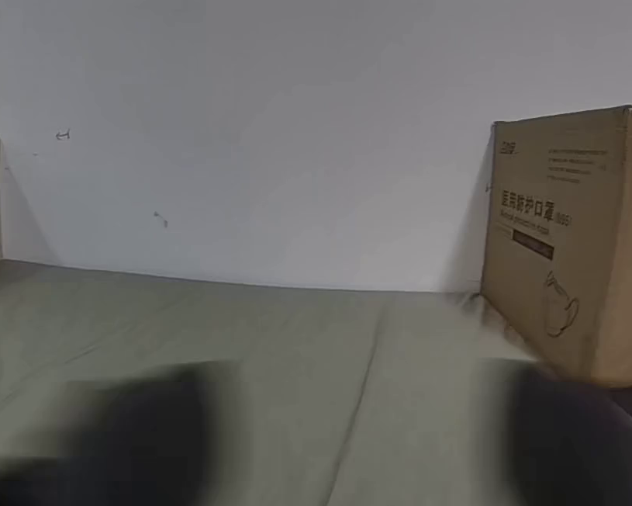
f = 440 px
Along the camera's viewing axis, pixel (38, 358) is 0.677 metres out.
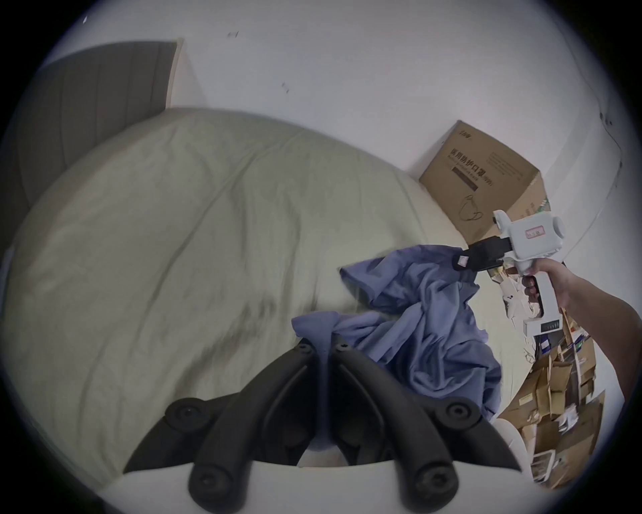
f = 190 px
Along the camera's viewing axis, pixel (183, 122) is 0.425 metres out.
